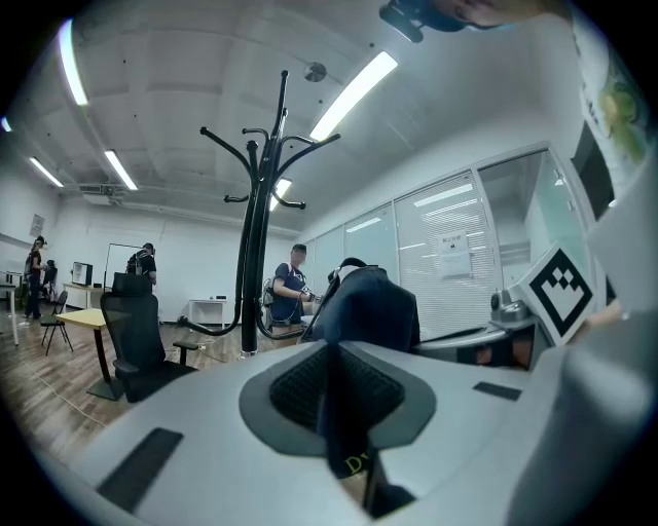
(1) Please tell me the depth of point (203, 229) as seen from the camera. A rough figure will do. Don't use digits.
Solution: eleven feet
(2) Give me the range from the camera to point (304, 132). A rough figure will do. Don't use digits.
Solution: seven feet
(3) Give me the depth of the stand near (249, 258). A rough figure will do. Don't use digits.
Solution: one foot
